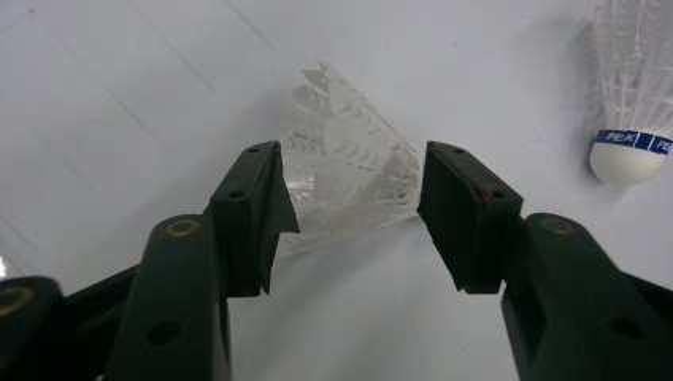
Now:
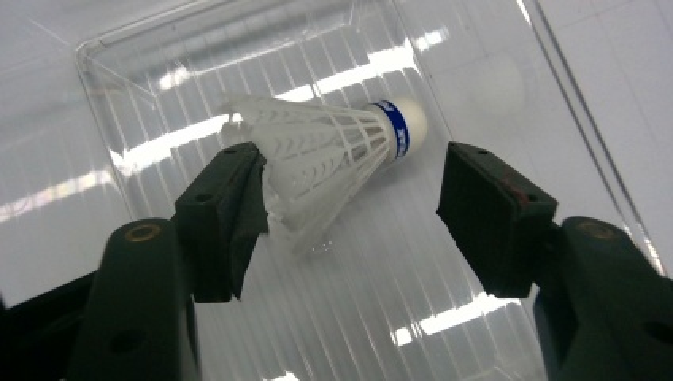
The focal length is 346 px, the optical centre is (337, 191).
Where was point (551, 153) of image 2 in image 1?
[91, 150]
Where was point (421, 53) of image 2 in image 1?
out of view
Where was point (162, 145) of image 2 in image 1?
out of view
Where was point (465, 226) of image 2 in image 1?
on the gripper
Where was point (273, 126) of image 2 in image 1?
moved
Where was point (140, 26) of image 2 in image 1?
out of view
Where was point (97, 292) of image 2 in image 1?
on the gripper
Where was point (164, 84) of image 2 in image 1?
out of view
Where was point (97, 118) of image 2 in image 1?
out of view
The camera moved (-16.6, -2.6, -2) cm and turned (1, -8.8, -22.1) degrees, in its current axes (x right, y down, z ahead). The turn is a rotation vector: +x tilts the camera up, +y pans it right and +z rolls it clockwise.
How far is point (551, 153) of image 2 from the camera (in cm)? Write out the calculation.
In image 1: (91, 150)
Lens distortion: small
Without the rotation = (91, 150) rotated by (-1, 8.8, 22.1) degrees = (192, 87)
Disparity in x = 192 − 551 = -359 px
Pixels from centre = 192 − 337 = -145 px
Depth = (focal length × move right − pixels from centre × move ahead) ÷ disparity = (346 × (-16.6) − (-145) × (-2)) ÷ (-359) = (-5743.6 − 290) ÷ (-359) = -6033.6 ÷ (-359) = 16.8 cm
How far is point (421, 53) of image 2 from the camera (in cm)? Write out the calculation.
In image 1: out of view, so can't triangulate
Depth ≈ 16.8 cm
